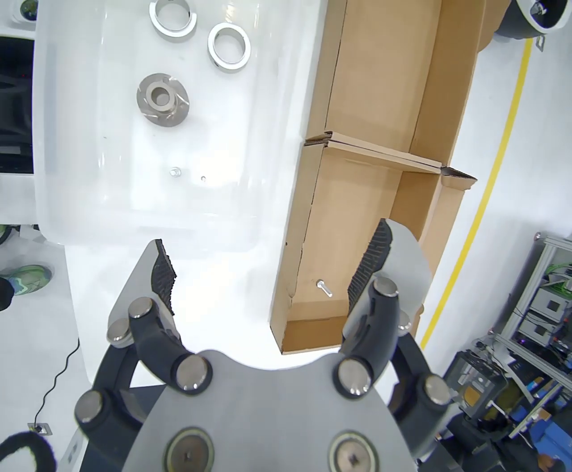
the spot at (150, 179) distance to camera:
272 mm
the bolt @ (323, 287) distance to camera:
391 mm
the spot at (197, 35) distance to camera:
238 mm
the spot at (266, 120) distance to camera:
288 mm
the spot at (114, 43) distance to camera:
219 mm
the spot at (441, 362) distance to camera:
2052 mm
